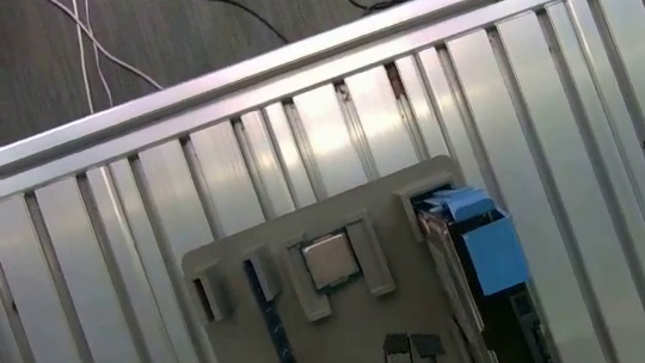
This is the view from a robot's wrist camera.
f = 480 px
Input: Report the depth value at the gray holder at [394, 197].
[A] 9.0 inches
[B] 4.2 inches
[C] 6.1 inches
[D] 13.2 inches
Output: [D] 13.2 inches
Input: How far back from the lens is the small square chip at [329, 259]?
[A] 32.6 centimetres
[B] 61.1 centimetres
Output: [A] 32.6 centimetres
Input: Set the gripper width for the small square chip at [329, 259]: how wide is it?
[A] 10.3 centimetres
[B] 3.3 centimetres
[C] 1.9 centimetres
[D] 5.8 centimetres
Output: [B] 3.3 centimetres
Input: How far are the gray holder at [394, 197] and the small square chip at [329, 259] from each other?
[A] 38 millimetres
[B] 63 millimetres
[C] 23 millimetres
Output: [B] 63 millimetres
